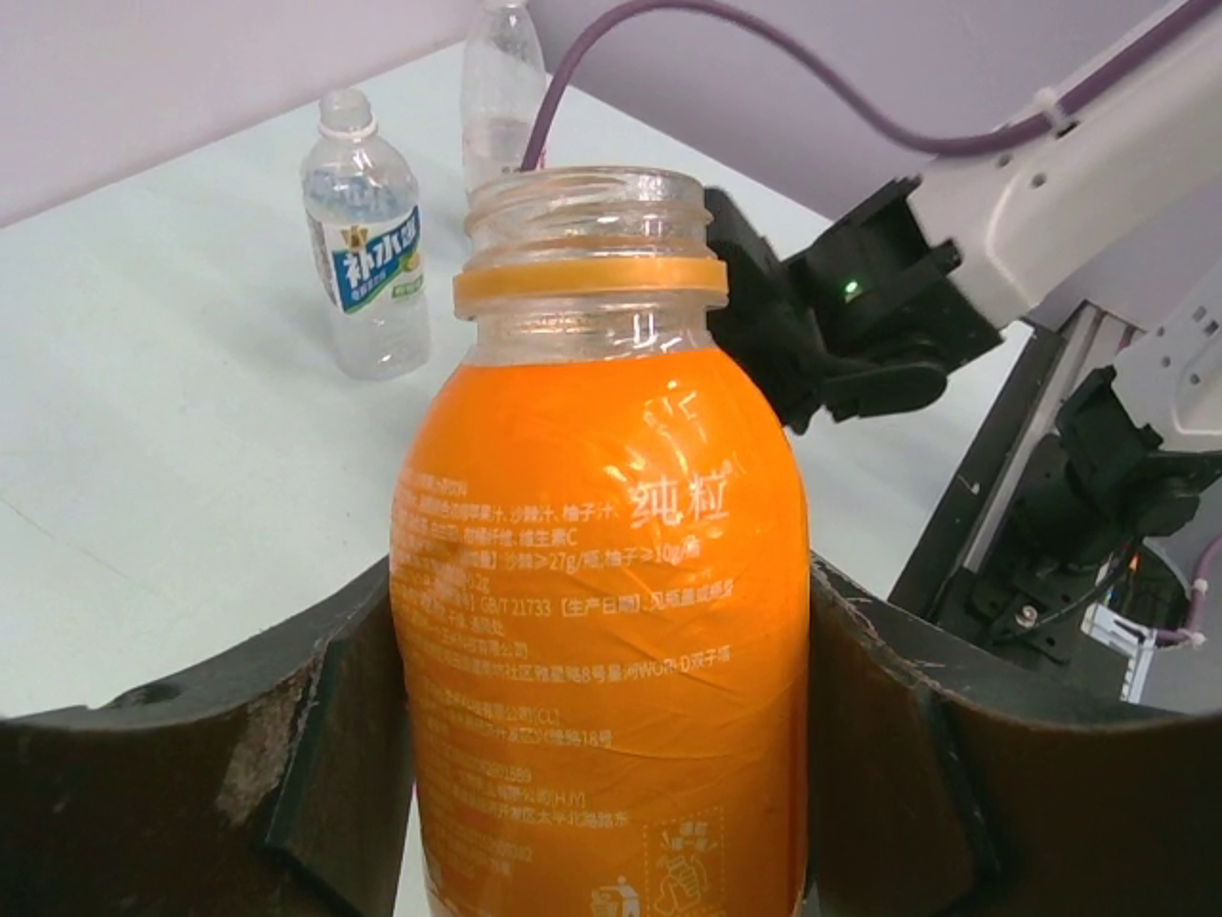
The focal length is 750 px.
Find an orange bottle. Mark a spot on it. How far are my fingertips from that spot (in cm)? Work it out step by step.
Where the fingertips would meet: pixel (608, 553), depth ≈ 14.9 cm
Orange bottle: pixel (600, 533), depth ≈ 9.2 cm
Ahead = object depth - fingertip depth = 9.2 - 14.9 = -5.7 cm
Right of the fingertips ≈ 0.0 cm
Down from the fingertips ≈ -0.9 cm
Total distance = √(ahead² + right² + down²) = √((-5.7)² + 0.0² + (-0.9)²) = 5.8 cm
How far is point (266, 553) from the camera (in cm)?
45.2
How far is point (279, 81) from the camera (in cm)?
71.8
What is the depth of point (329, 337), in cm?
56.3
